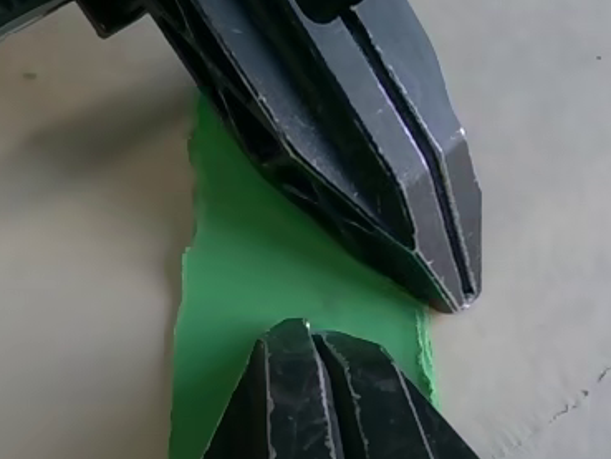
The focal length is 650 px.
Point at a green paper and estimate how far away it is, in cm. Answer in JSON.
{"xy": [260, 267], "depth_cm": 11.3}
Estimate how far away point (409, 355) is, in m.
0.11
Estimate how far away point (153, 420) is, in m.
0.10
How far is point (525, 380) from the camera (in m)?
0.11
